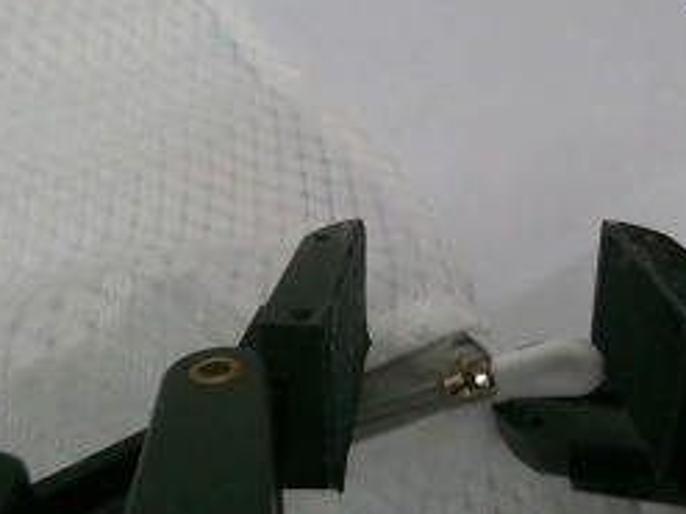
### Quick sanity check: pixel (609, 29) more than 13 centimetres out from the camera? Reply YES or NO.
YES

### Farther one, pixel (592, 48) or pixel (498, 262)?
pixel (592, 48)

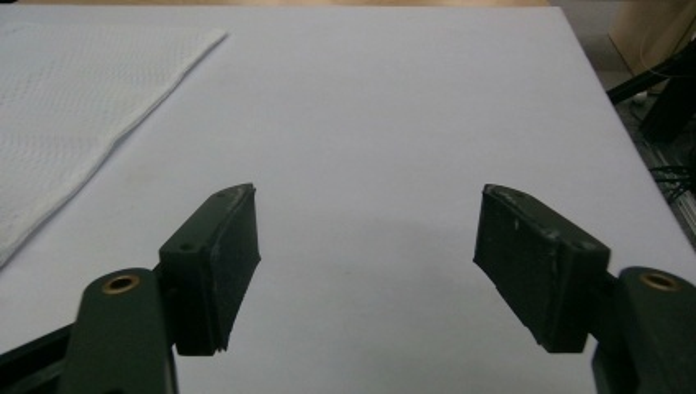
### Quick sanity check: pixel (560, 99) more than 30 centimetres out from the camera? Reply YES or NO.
NO

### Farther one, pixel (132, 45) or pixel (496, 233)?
pixel (132, 45)

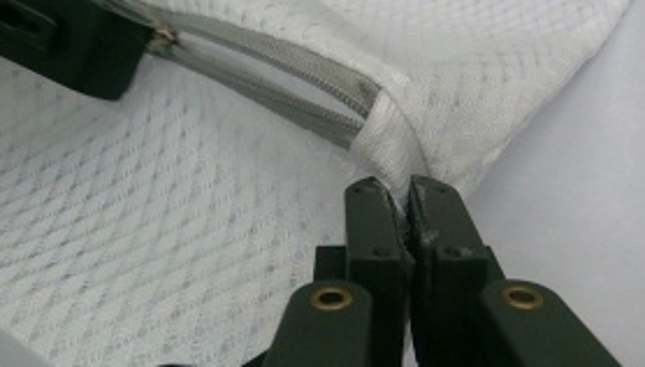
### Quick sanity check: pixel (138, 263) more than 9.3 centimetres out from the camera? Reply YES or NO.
YES

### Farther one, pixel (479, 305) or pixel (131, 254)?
pixel (131, 254)

